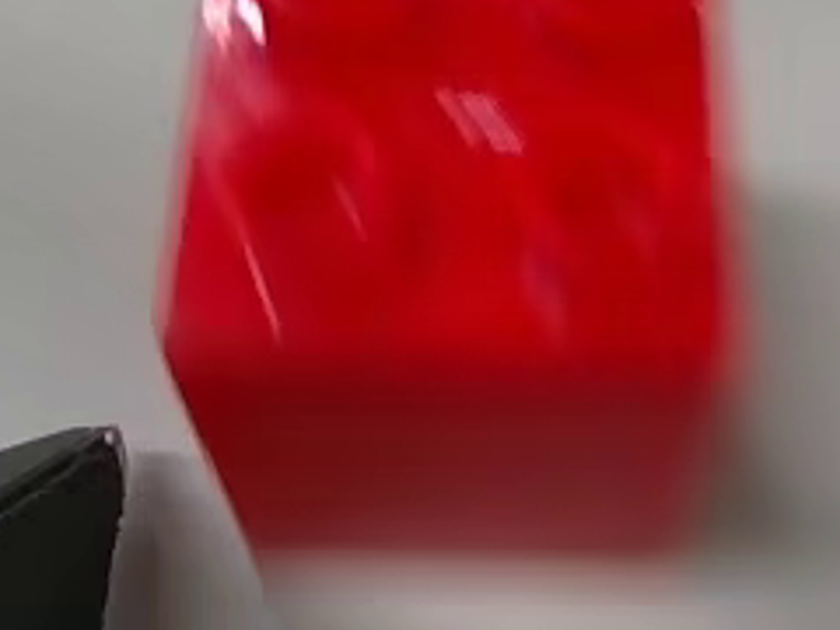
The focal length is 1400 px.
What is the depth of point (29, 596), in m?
0.08
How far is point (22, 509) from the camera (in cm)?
8.1
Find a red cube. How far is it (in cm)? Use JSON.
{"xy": [460, 267], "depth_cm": 7.9}
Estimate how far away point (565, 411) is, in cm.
8.2
